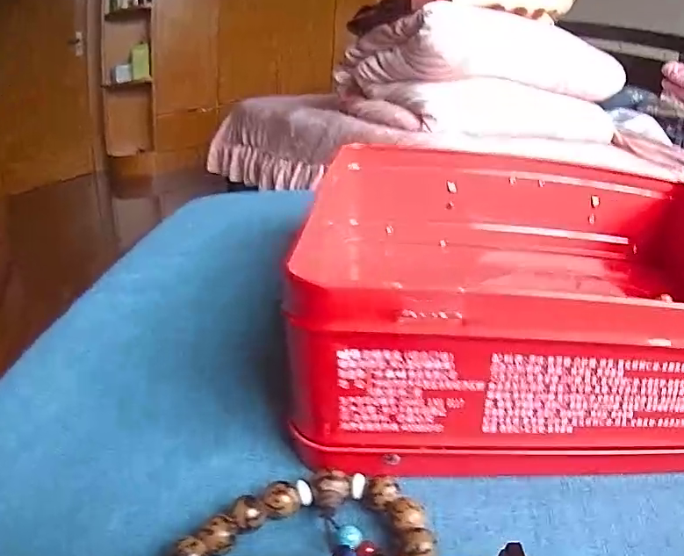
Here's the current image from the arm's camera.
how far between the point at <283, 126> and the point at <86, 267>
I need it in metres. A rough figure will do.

0.9 m

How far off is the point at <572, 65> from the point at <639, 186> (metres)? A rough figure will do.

1.1 m

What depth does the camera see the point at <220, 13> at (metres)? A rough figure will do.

3.0 m

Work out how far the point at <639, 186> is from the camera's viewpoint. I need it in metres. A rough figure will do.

0.3 m

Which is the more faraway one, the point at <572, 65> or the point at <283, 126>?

the point at <283, 126>

